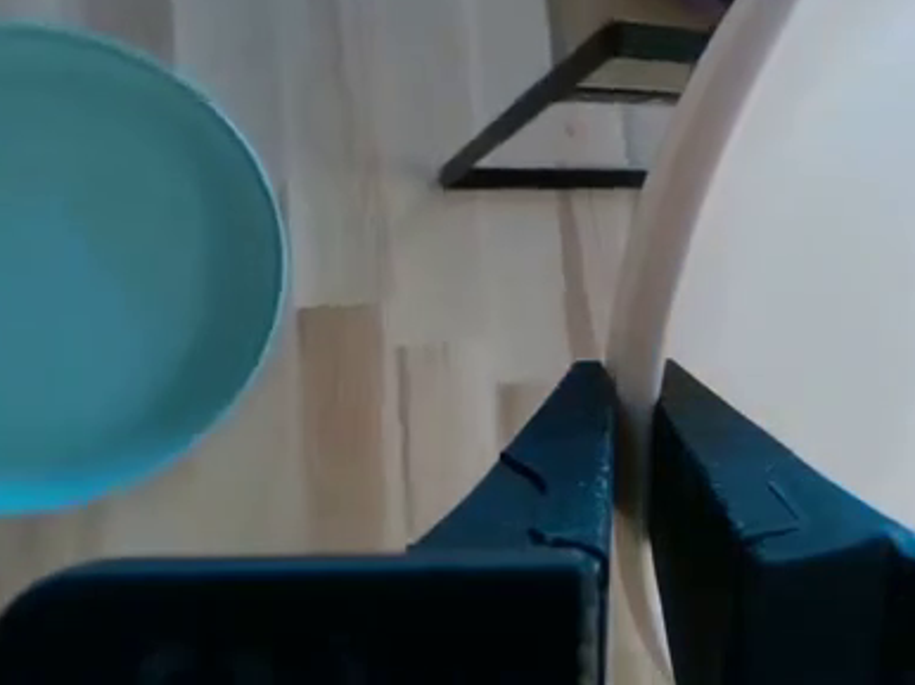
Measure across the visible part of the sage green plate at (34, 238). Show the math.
True size ≈ 18.6 cm
Edge pixels: (33, 27), (33, 510)
Size in the image = 510 − 27 = 483 px
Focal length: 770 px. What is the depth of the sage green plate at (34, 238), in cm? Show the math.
Depth = focal length × true size ÷ size in the image = 770 × 18.6 ÷ 483 = 29.7 cm
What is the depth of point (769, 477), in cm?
7.1
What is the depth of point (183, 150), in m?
0.330
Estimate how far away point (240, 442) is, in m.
0.331
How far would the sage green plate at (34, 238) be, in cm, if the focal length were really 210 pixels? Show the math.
Depth = focal length × true size ÷ size in the image = 210 × 18.6 ÷ 483 = 8.1 cm
